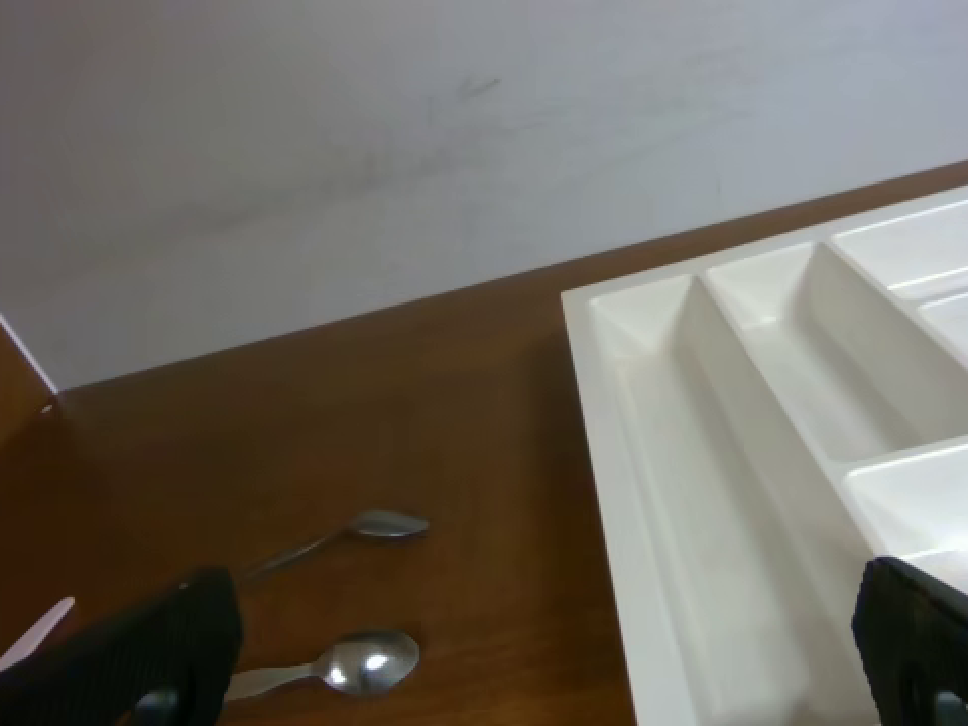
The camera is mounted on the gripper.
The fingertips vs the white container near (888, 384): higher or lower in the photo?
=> Lower.
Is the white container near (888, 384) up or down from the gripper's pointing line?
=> Down.
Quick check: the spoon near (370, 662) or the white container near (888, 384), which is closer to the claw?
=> The spoon.
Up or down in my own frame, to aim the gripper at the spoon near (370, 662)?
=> Down.
